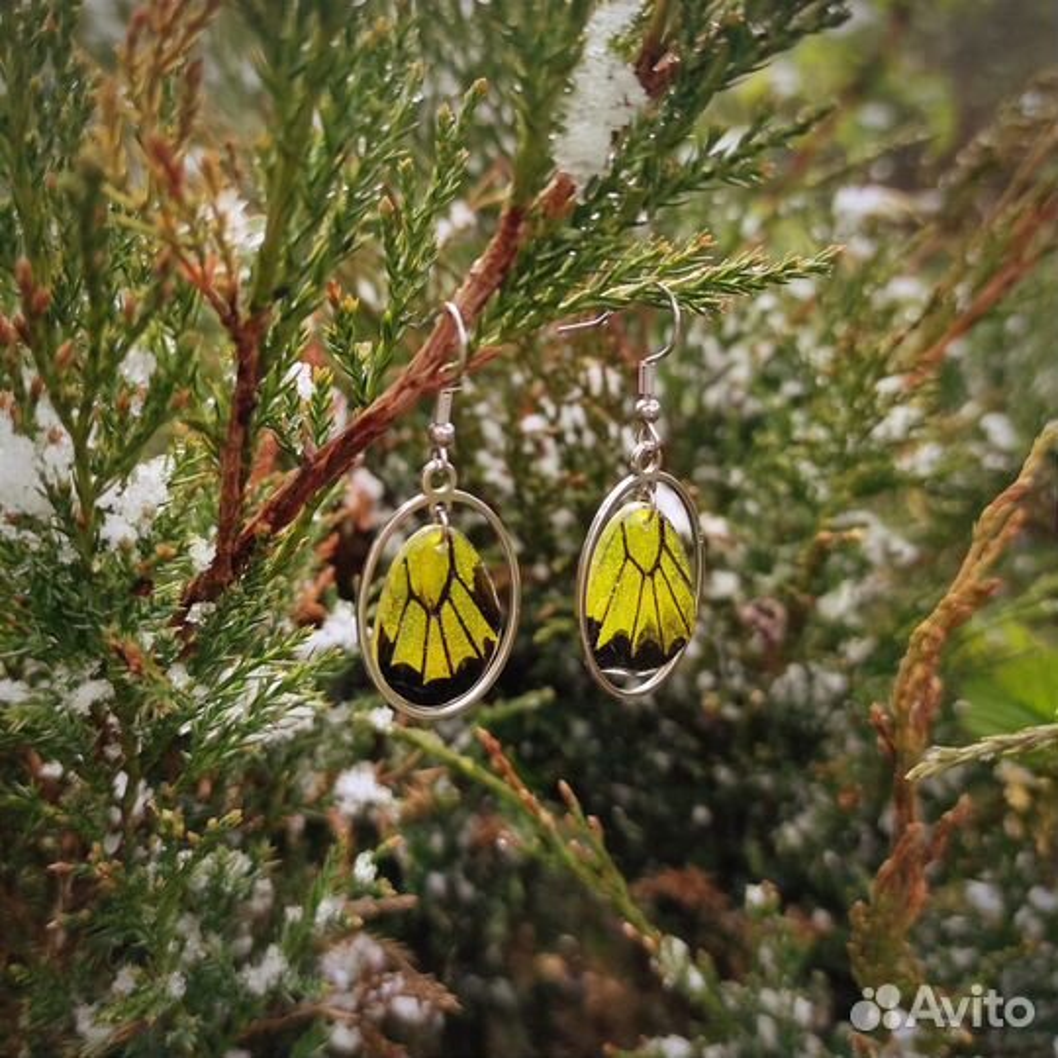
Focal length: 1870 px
the silver metal loop at pixel (504, 633) aperture needed	0.02 m
the earring at pixel (439, 588) aperture needed	0.02 m
true distance the brown twig at pixel (379, 410) to the resin pendant at pixel (435, 618)	0.03 m
est. length of the silver metal loop at pixel (504, 633)	0.03 m
the earring at pixel (439, 588) estimated length	0.05 m
